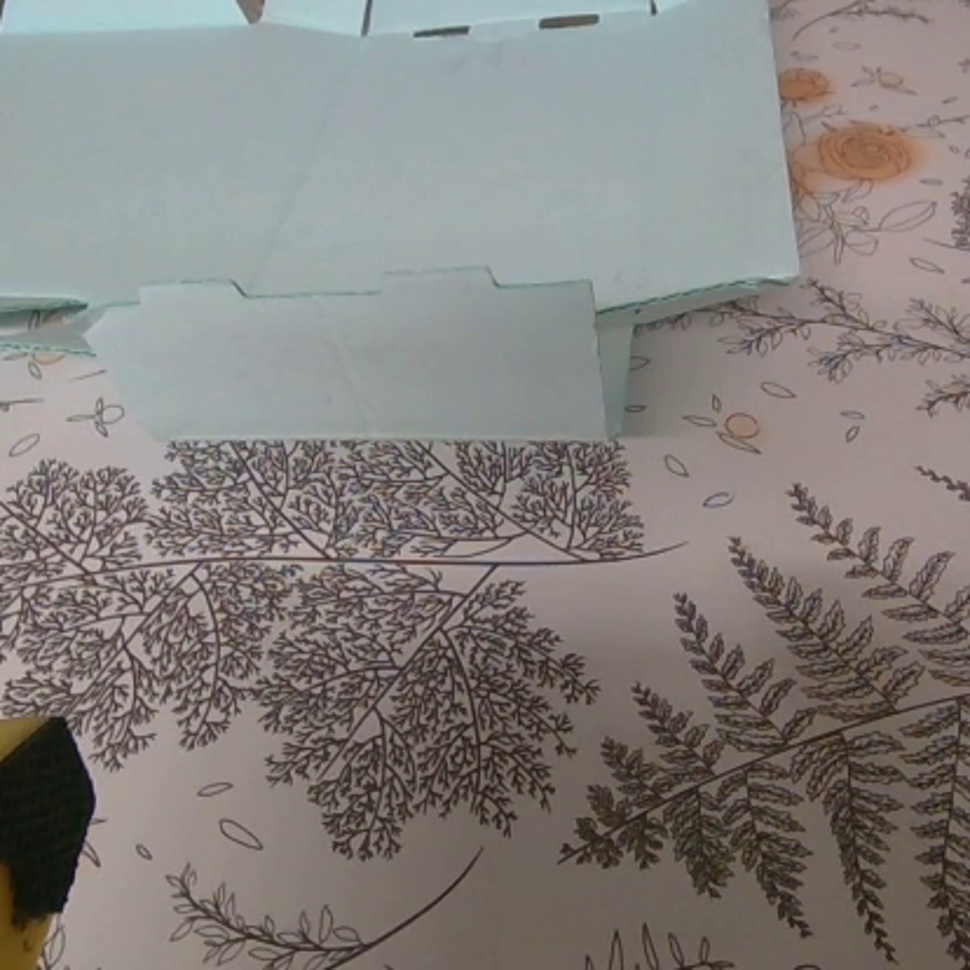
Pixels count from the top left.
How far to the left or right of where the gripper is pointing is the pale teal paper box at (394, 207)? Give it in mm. 37 to the left
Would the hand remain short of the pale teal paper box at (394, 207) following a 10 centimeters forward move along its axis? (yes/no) Yes.
